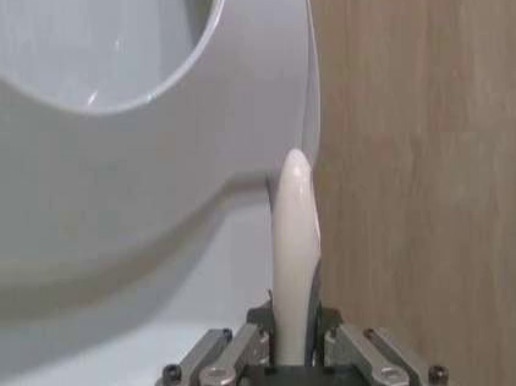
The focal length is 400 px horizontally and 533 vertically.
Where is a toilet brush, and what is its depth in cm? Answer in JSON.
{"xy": [295, 229], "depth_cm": 18.9}
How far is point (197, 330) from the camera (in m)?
0.257
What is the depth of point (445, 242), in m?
0.535
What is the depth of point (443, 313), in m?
0.539
